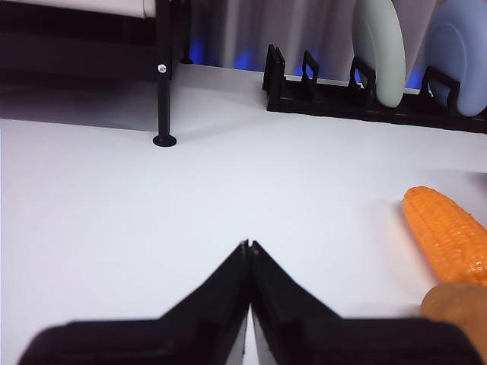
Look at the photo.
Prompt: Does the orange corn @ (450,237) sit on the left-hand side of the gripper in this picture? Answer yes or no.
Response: no

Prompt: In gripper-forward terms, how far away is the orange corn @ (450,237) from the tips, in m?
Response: It's 0.124 metres.

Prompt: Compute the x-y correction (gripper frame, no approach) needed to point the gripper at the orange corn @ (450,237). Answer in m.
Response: It's 0.157 metres right and 0.063 metres down.

